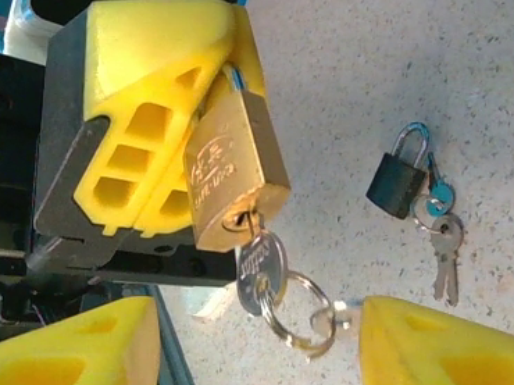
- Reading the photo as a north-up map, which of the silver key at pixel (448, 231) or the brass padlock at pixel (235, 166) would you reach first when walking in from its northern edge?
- The brass padlock
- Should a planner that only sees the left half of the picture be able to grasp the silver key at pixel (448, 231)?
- No
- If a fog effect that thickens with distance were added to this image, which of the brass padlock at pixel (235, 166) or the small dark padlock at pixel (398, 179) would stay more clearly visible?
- The brass padlock
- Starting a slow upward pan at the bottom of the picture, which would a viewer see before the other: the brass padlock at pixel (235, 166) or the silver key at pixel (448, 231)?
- The silver key
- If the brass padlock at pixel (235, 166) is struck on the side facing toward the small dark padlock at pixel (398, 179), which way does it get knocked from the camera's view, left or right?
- Left
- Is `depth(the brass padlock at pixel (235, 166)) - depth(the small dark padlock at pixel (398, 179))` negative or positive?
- Negative
